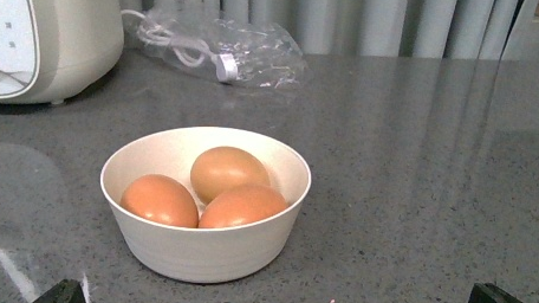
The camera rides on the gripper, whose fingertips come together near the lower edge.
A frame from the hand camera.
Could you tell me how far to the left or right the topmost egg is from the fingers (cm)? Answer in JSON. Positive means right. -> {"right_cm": -1.3}
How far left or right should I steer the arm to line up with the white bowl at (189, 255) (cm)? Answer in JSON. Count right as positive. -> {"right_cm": -2.8}
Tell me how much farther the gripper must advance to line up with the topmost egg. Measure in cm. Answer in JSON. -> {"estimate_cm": 18.0}
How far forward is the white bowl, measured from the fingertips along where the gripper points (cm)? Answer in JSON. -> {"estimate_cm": 11.0}
